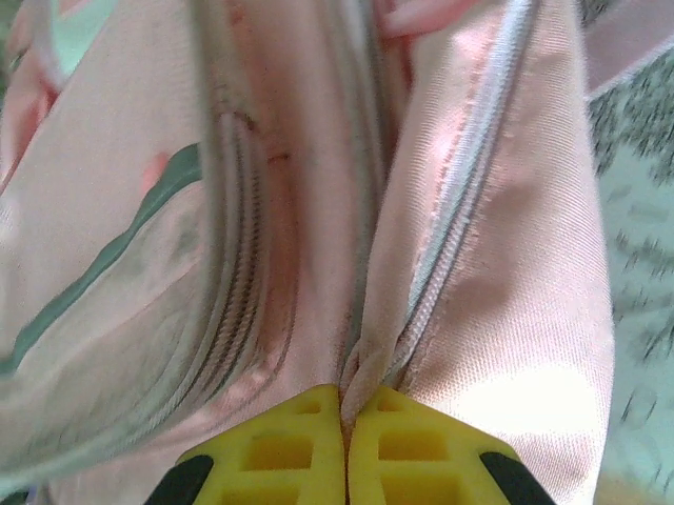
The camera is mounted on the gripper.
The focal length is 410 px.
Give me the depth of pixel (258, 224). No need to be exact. 131mm.
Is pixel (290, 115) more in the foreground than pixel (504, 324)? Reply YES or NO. NO.
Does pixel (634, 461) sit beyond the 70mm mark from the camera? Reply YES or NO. YES.
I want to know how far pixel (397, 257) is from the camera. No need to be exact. 97mm.
